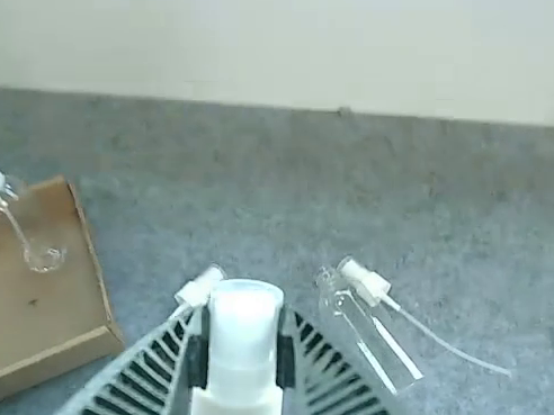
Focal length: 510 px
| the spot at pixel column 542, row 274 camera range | 41.8 cm |
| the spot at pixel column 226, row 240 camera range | 44.1 cm |
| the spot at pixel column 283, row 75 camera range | 49.3 cm |
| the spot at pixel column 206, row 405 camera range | 12.2 cm |
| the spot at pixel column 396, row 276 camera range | 41.9 cm |
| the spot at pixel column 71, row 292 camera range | 41.3 cm |
